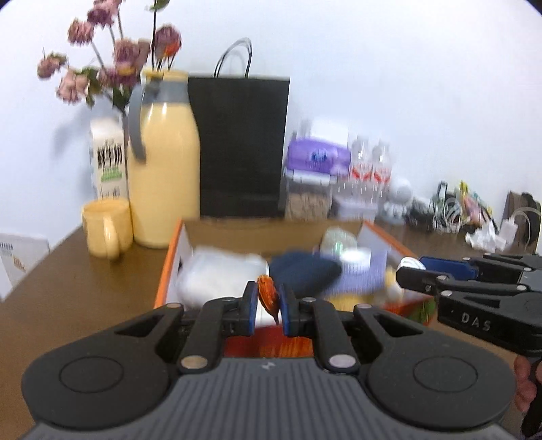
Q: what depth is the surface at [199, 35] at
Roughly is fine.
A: ~0.49 m
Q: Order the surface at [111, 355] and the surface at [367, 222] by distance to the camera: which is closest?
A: the surface at [111, 355]
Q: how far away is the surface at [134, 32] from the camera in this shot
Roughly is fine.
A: ~0.46 m
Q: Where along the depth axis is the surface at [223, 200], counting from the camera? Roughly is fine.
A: ~0.56 m
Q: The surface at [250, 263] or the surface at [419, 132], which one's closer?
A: the surface at [250, 263]
